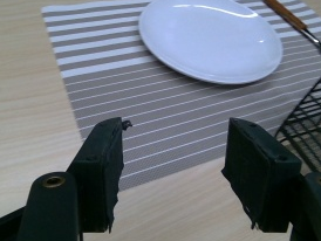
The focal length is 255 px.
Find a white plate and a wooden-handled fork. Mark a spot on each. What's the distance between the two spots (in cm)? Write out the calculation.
White plate: at (211, 35), depth ≈ 37.1 cm
Wooden-handled fork: at (297, 23), depth ≈ 41.4 cm
Gap in the image plane ≈ 15.4 cm
Depth gap = 41.4 - 37.1 = 4.3 cm
Total distance = √(gap in the image plane² + depth gap²) = √(15.4² + 4.3²) = 16.0 cm
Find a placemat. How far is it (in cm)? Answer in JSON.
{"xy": [141, 103], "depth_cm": 28.8}
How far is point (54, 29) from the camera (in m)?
0.346
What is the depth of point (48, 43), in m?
0.329
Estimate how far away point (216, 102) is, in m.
0.303
